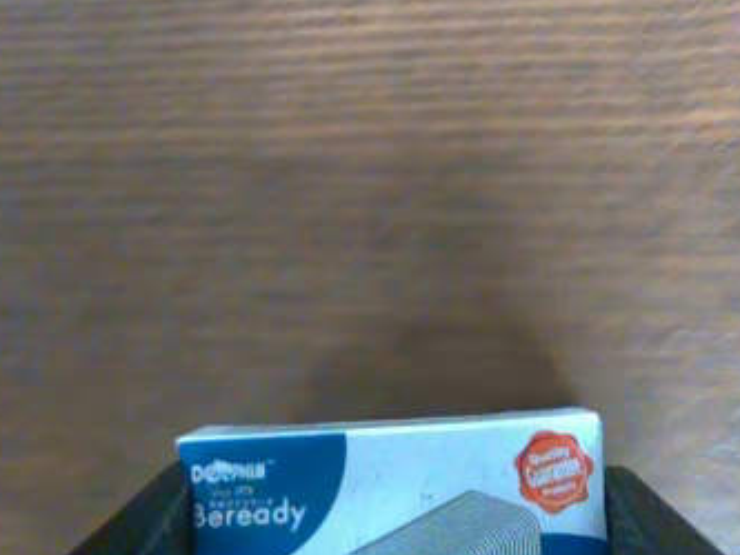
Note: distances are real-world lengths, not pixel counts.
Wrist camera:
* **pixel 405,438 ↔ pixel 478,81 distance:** 0.055 metres.
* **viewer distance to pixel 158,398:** 0.113 metres.
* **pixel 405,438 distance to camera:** 0.086 metres.
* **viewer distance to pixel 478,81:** 0.107 metres.
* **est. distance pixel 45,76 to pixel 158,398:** 0.057 metres.
